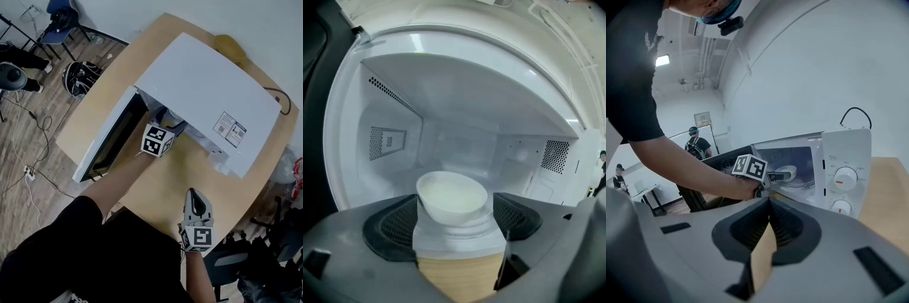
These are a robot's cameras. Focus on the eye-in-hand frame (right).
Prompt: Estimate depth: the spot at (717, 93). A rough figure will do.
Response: 239 centimetres

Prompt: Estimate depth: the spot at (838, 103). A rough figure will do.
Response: 42 centimetres

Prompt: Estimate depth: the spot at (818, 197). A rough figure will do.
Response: 18 centimetres

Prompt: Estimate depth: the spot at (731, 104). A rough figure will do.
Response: 193 centimetres

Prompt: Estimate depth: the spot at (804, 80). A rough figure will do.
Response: 56 centimetres

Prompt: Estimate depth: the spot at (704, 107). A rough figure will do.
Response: 226 centimetres

